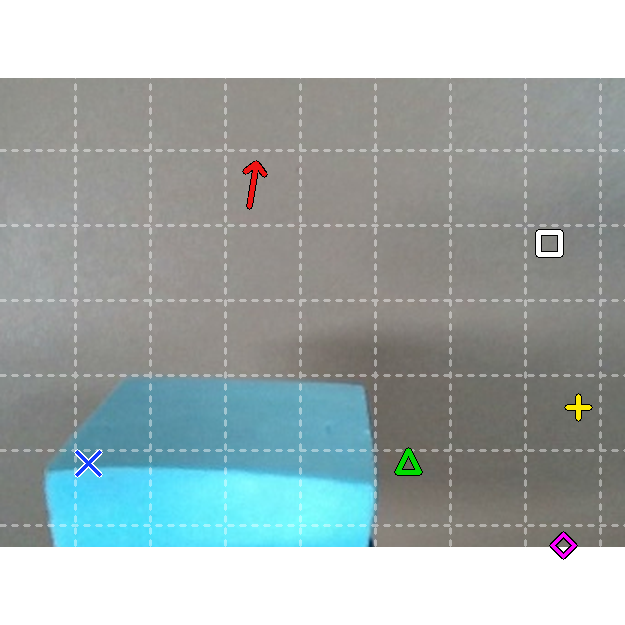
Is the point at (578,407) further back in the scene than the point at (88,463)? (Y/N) Y
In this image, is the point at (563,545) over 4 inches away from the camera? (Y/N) Y
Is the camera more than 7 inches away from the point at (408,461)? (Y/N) Y
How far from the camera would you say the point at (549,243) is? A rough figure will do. 10 inches
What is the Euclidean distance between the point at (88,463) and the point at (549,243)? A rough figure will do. 8 inches
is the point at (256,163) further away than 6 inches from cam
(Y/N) Y
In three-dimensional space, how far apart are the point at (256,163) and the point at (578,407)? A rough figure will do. 6 inches
